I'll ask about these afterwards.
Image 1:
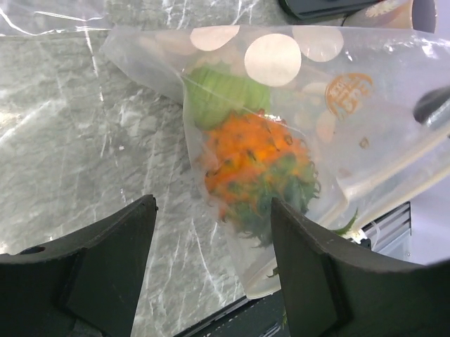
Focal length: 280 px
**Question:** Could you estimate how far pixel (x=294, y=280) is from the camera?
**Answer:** The distance from the camera to pixel (x=294, y=280) comes out to 10.0 cm.

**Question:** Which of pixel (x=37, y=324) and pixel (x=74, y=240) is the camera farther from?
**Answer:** Out of pixel (x=37, y=324) and pixel (x=74, y=240), the one further from the camera is pixel (x=74, y=240).

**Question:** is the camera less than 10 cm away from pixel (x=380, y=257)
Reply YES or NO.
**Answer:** YES

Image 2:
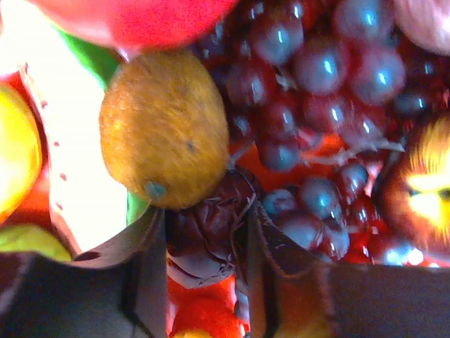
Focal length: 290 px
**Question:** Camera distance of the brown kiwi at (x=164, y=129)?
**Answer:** From where the picture was taken, the brown kiwi at (x=164, y=129) is about 10.2 cm away.

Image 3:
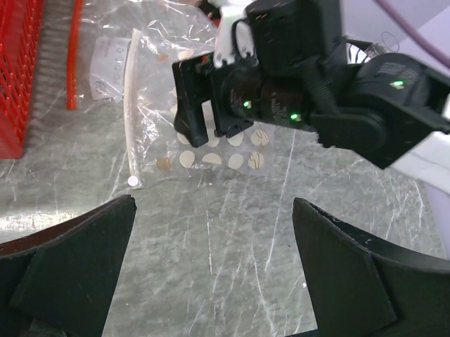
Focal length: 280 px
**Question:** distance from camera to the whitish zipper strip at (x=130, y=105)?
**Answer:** The whitish zipper strip at (x=130, y=105) sits 45.8 cm from the camera.

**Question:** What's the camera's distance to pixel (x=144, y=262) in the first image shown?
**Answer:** Looking through the camera, pixel (x=144, y=262) in the first image shown is about 12.8 cm away.

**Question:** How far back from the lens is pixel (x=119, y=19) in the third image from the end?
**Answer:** The camera sees pixel (x=119, y=19) in the third image from the end at a depth of 28.9 cm.

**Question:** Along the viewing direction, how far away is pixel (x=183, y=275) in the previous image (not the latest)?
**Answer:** Looking through the camera, pixel (x=183, y=275) in the previous image (not the latest) is about 13.1 cm away.

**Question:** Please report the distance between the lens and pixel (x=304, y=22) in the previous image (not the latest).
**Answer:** The estimated depth of pixel (x=304, y=22) in the previous image (not the latest) from the camera is 11.0 cm.

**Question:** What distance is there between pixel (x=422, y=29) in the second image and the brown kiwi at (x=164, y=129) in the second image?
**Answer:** The brown kiwi at (x=164, y=129) in the second image lies at a distance from pixel (x=422, y=29) in the second image of about 9.3 cm.

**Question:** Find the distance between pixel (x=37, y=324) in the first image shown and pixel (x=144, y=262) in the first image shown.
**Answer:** The 3D distance between pixel (x=37, y=324) in the first image shown and pixel (x=144, y=262) in the first image shown comes to 6.7 cm.

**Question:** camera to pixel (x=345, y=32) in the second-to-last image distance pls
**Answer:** The depth at pixel (x=345, y=32) in the second-to-last image is 10.0 cm.

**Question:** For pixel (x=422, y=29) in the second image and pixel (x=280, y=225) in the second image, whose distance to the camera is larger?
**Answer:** Between pixel (x=422, y=29) in the second image and pixel (x=280, y=225) in the second image, the object deeper in the scene is pixel (x=280, y=225) in the second image.

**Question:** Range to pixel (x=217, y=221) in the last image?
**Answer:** Relative to the camera, pixel (x=217, y=221) in the last image sits at a depth of 45.9 cm.

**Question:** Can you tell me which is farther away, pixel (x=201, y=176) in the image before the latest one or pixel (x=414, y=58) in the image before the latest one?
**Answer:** Looking at pixel (x=201, y=176) in the image before the latest one and pixel (x=414, y=58) in the image before the latest one, the one further back is pixel (x=414, y=58) in the image before the latest one.

